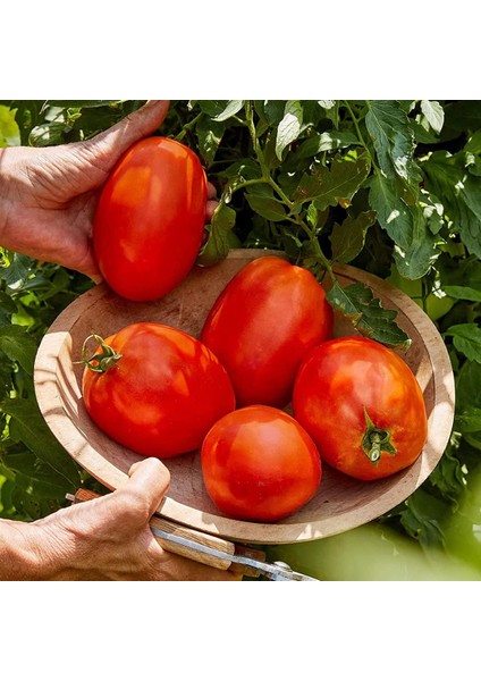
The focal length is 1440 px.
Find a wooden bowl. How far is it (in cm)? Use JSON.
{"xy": [184, 471], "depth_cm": 95.6}
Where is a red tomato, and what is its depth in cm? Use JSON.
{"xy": [151, 219], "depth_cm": 95.2}
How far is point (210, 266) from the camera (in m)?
1.022
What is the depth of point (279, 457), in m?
0.879
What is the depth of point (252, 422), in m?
0.890
